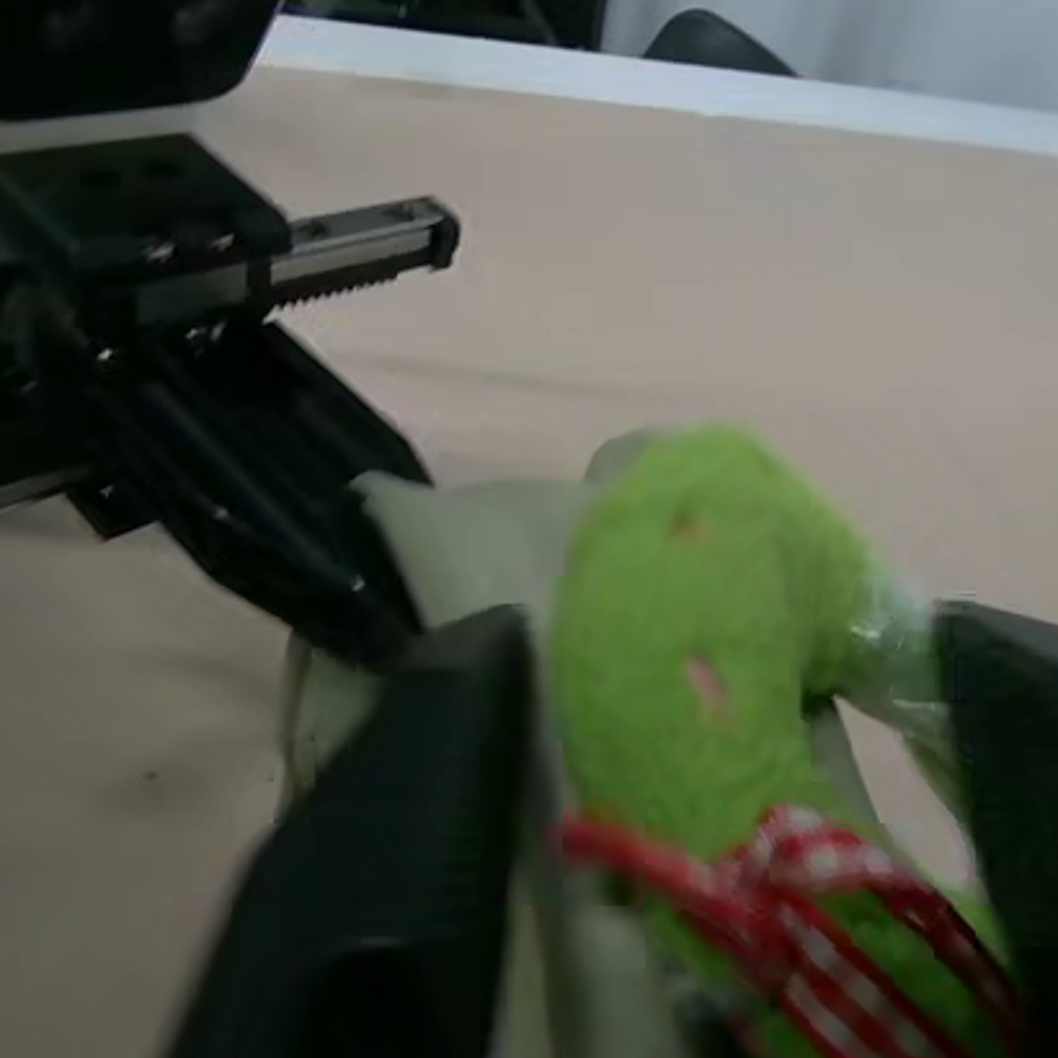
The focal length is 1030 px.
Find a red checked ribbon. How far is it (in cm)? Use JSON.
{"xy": [752, 901], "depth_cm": 8.2}
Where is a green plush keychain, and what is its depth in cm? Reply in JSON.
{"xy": [716, 592], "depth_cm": 10.2}
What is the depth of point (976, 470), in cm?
43.1
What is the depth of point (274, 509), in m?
0.136
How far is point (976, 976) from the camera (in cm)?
8.1
